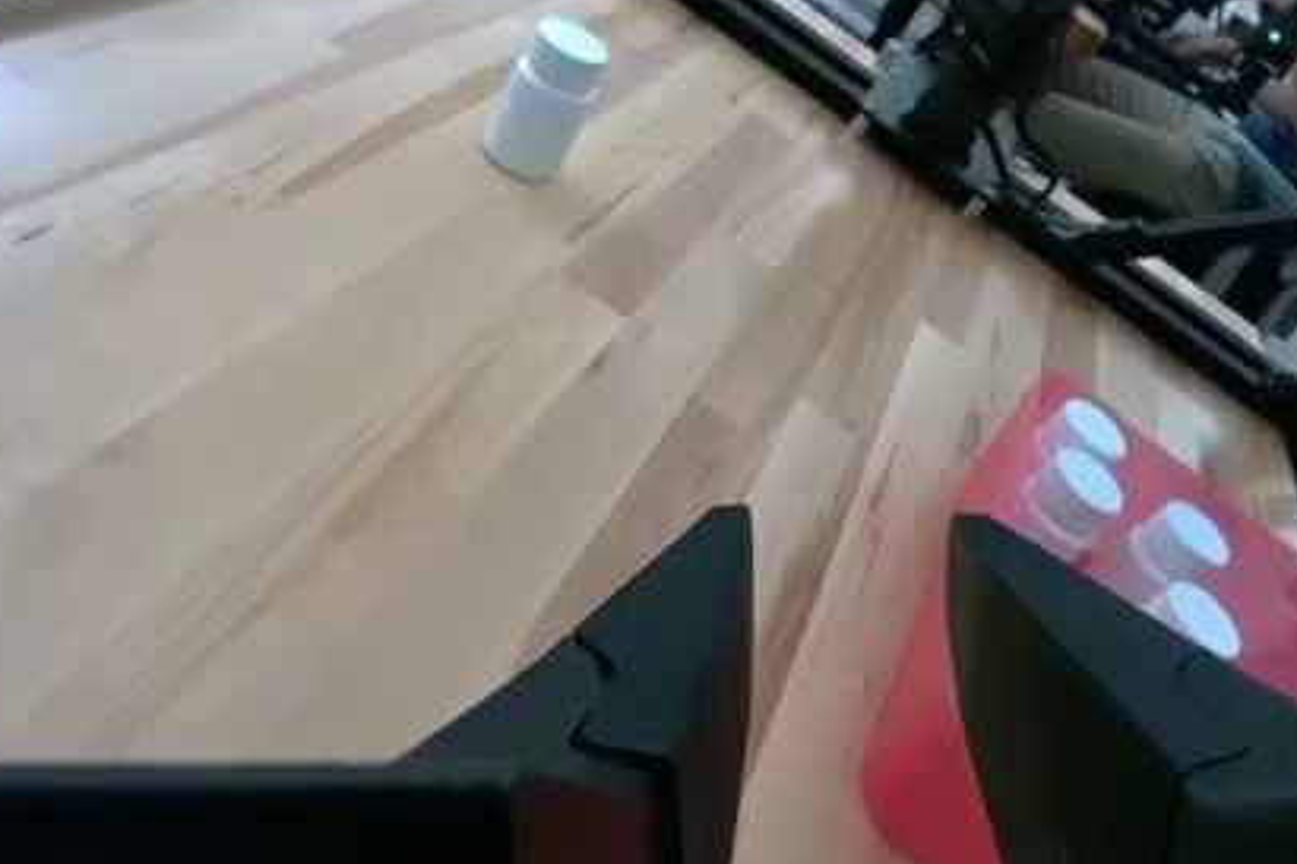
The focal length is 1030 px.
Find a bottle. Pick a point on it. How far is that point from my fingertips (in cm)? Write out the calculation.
Where the fingertips would meet: at (864, 566), depth ≈ 11.0 cm
Bottle: at (555, 77), depth ≈ 47.3 cm
Ahead = object depth - fingertip depth = 47.3 - 11.0 = 36.3 cm
Right of the fingertips ≈ -10.9 cm
Down from the fingertips ≈ -16.2 cm
Straight-line distance = √(ahead² + right² + down²) = √(36.3² + (-10.9)² + (-16.2)²) = 41.2 cm
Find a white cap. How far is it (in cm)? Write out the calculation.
Position in the image: (1181, 542)
Opposite edges: (1151, 515), (1207, 571)
Size in the image = √((1207 - 1151)² + (571 - 515)²) = 79 px
True size ≈ 3.3 cm
Distance from the camera = focal length · true size / size in the image = 1030 · 3.3 / 79 = 43.0 cm
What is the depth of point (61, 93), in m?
0.387
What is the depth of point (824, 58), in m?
0.827
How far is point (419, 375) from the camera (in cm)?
38.4
